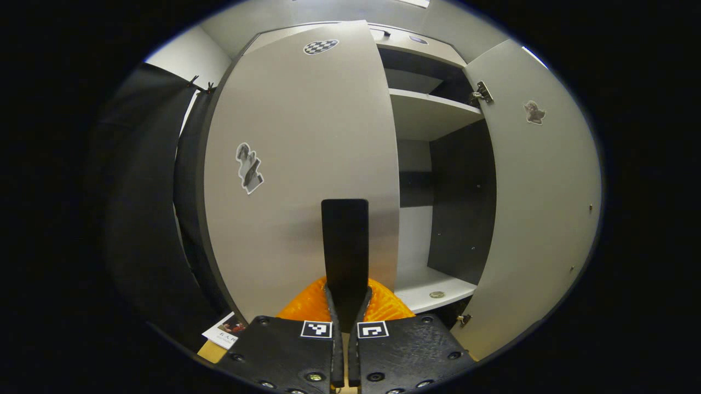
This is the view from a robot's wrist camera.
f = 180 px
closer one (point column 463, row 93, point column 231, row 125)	point column 231, row 125
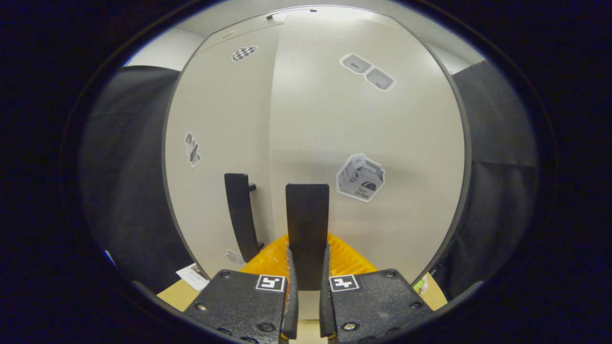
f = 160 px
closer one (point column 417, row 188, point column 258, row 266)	point column 258, row 266
